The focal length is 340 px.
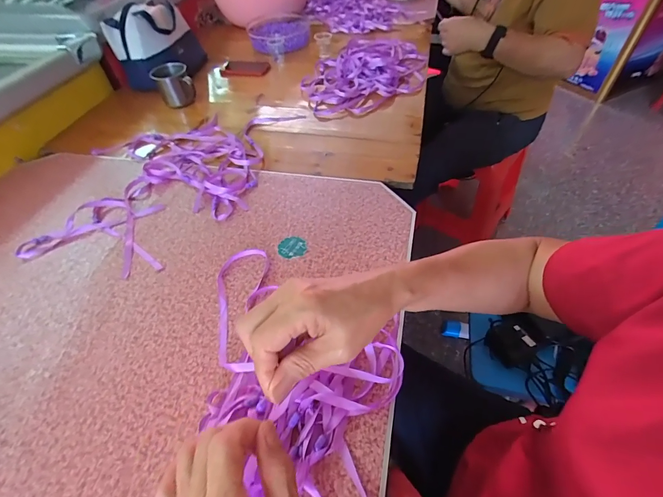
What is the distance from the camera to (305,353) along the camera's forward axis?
251 millimetres

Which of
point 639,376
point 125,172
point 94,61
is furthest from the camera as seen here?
point 94,61

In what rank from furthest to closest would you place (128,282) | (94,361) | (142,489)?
(128,282)
(94,361)
(142,489)

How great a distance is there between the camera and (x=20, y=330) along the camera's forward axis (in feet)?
1.499

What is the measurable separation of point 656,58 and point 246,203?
2.119 m

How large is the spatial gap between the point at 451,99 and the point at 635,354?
91.7 cm

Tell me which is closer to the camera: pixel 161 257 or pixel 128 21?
pixel 161 257

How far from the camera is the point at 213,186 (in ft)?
1.953

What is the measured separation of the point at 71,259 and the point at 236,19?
3.315 ft

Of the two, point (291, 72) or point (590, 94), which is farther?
point (590, 94)

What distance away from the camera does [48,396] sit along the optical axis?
1.298 ft

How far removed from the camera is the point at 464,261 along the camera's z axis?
0.327m

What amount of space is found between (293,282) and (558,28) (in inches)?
32.52

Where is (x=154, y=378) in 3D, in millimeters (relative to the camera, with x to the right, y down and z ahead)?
(-213, 156, 405)

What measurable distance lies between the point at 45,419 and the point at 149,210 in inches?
13.31

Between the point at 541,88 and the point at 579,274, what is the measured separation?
790mm

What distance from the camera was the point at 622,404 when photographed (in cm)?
21.9

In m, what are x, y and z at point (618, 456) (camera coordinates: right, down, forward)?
(0.177, 0.129, 0.207)

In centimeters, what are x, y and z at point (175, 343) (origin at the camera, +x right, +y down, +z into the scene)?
(-20.0, 12.2, 43.2)

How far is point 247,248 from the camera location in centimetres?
52.0

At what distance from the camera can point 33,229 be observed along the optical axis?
23.19 inches

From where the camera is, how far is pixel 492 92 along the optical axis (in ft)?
2.914
